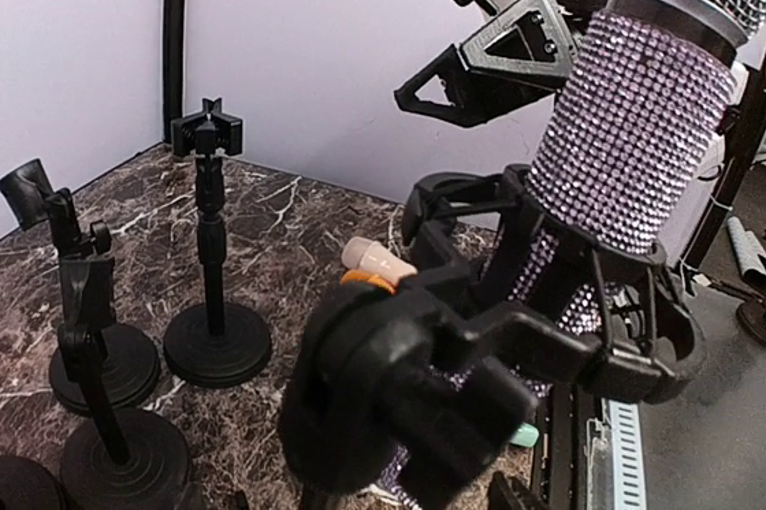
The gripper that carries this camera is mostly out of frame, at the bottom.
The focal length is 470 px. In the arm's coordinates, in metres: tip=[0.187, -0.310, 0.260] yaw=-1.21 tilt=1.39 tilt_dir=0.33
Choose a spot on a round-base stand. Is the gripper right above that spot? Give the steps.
Round-base stand: pixel (227, 360)
Spot straight below the gripper: (347, 507)
Gap right in the image ≈ -0.077 m
Gap up in the image ≈ 0.248 m
Image right, in the arm's axes = (cos(yaw), sin(yaw)) = (cos(-1.21), sin(-1.21)) = (0.353, -0.936)
Image up, in the arm's axes = (-sin(yaw), cos(yaw)) = (0.936, 0.353)
Move = gap right × image right + gap up × image up = -0.077 × (0.353, -0.936) + 0.248 × (0.936, 0.353) = (0.205, 0.160) m
Goal = tip + move = (0.187, -0.310) + (0.205, 0.160) = (0.392, -0.150) m
Distance to move = √(0.205² + 0.160²) = 0.260 m
Lined up (within 0.02 m)? 0.260 ≥ 0.02, so no
